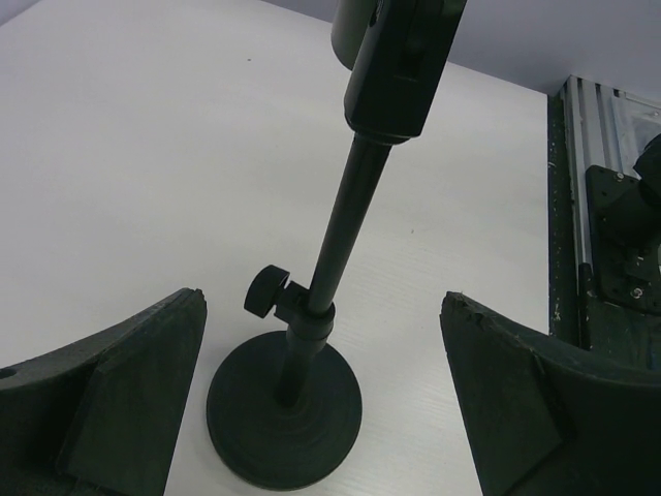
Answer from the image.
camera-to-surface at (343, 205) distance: 16 centimetres
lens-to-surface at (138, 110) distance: 45 centimetres
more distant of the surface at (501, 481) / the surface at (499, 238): The surface at (499, 238)
